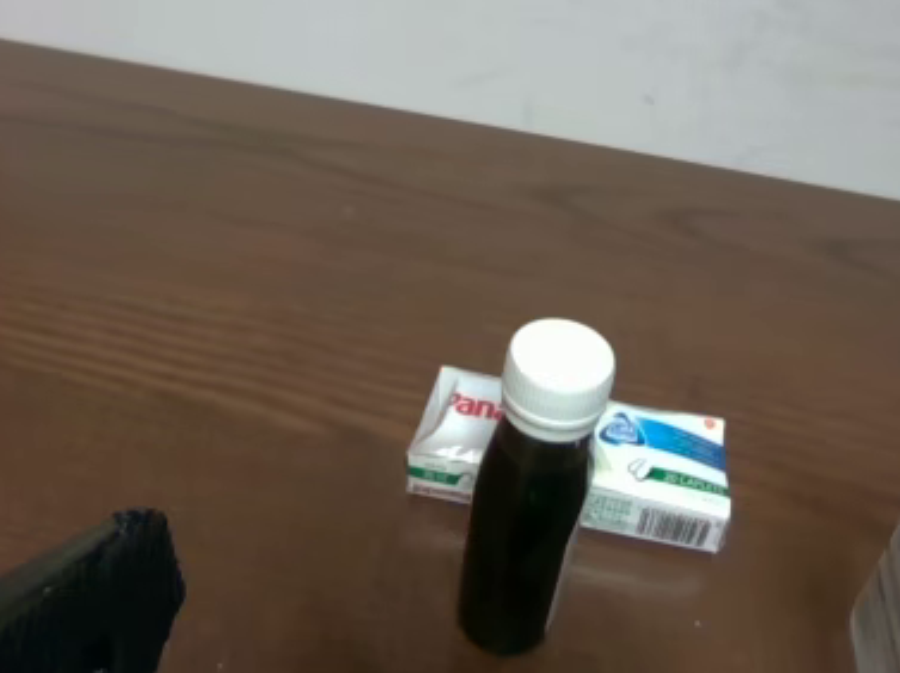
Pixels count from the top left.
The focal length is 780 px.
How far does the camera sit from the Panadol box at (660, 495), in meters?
0.281 m
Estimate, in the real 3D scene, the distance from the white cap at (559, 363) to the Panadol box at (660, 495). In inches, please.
3.9 in
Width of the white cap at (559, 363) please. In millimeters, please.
29 mm
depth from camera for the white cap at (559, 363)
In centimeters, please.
20.9 cm
